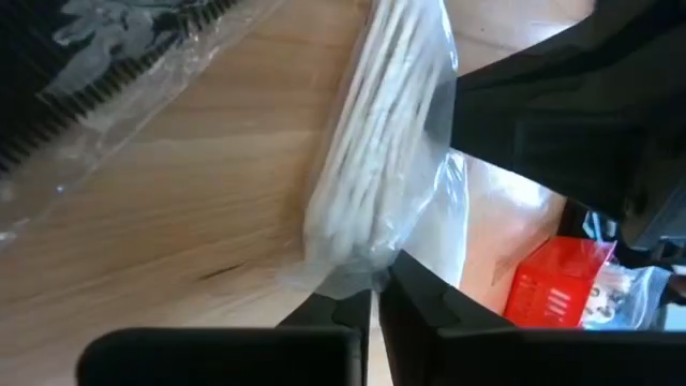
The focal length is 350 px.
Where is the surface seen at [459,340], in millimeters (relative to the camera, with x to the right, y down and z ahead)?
(16, 20, 48)

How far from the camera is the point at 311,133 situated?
0.09 metres

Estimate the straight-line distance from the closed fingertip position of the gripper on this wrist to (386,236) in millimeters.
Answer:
9

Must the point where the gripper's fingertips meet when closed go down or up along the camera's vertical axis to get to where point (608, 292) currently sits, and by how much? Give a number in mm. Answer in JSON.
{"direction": "down", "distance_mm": 81}

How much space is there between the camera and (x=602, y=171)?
0.10 meters

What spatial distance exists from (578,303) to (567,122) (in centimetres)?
24.6

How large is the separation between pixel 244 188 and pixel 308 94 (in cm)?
2.9

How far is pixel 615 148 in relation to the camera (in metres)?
0.10

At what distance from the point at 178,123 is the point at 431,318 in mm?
61

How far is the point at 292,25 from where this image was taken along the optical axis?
0.08 metres

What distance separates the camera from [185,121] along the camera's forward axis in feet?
0.23

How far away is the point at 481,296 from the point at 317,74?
0.744 feet

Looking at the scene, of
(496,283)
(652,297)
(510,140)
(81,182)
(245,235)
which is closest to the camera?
(81,182)

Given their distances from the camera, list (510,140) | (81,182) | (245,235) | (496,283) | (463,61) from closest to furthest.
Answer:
(81,182) < (245,235) < (510,140) < (463,61) < (496,283)

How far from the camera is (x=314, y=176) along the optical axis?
100 mm

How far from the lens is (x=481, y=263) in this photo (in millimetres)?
235

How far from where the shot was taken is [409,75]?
0.11 meters

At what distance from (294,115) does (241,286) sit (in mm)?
47

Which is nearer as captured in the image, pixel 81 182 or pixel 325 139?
pixel 81 182

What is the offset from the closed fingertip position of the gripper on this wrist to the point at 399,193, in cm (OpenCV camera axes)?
(0.8, -2.0, 1.0)

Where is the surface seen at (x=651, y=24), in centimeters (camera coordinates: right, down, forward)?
(8.0, -4.5, 9.0)

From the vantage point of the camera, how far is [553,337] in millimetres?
34

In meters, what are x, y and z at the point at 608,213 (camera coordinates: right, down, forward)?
(0.083, 0.006, 0.108)

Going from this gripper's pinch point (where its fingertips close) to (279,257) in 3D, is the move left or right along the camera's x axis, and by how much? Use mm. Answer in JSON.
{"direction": "left", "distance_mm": 29}

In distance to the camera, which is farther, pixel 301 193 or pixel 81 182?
pixel 301 193

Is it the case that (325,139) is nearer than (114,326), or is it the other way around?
(114,326)
